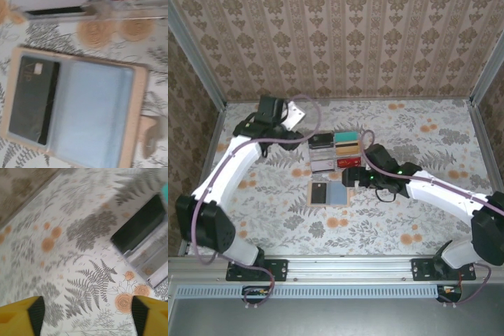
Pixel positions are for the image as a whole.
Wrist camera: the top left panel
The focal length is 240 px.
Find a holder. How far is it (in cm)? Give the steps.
Pixel: (92, 117)
Endpoints: (74, 165), (91, 58)
Span in pixels = sqrt((91 - 74)**2 + (165 - 58)**2) = 108 px
Actual span ~ 10.3 cm
Distance = focal length * actual span / span in pixels = 240 * 10.3 / 108 = 22.9 cm
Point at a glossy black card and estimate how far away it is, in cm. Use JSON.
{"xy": [32, 99], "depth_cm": 25.1}
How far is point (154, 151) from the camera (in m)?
0.201
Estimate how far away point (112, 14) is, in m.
0.227
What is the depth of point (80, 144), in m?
0.223
